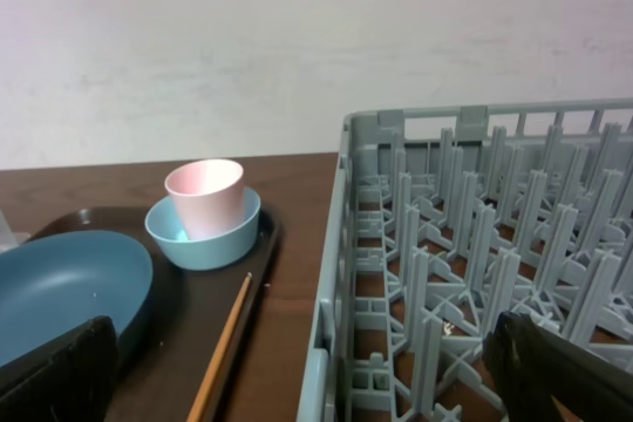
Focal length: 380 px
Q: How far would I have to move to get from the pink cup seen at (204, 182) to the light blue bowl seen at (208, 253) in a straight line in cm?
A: 7.7 cm
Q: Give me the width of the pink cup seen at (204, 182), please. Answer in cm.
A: 6.8 cm
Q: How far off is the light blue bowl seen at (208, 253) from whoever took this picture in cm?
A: 36.3 cm
